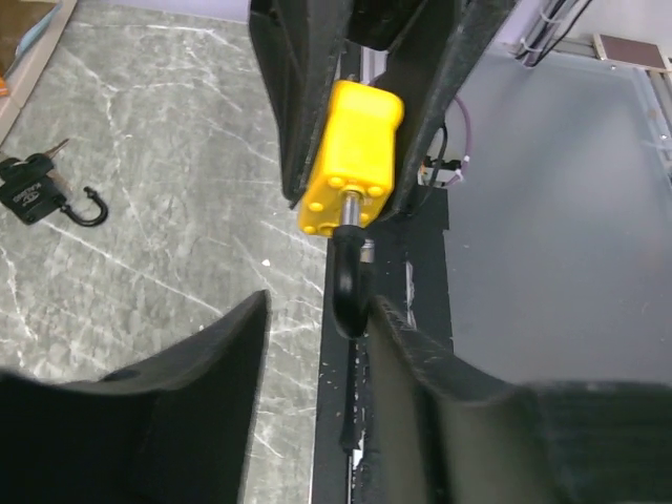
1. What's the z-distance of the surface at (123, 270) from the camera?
The distance from the camera to the surface at (123, 270) comes out to 47.2 centimeters.
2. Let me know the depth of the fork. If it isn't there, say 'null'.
null
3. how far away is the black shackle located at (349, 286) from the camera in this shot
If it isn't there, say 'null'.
The distance between the lens and the black shackle located at (349, 286) is 11.3 centimeters.
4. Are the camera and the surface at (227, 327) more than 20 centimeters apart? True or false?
False.
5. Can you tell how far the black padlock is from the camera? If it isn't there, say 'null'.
The depth of the black padlock is 47.0 centimeters.
